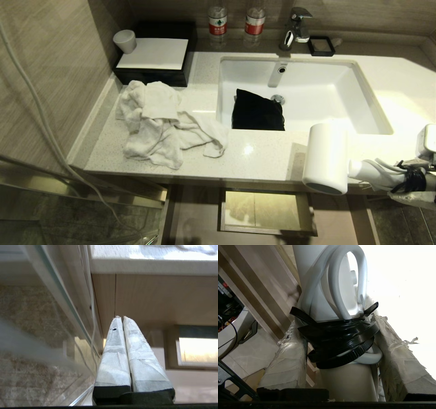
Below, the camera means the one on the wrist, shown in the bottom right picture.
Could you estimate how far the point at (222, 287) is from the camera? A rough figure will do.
About 82 cm.
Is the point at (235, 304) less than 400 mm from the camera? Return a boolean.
false
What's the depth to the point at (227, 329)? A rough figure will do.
I'd say 93 cm.
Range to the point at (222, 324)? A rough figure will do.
That's 93 cm.
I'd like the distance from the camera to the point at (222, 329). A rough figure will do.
The point at (222, 329) sits about 94 cm away.
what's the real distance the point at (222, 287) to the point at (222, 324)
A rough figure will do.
24 cm
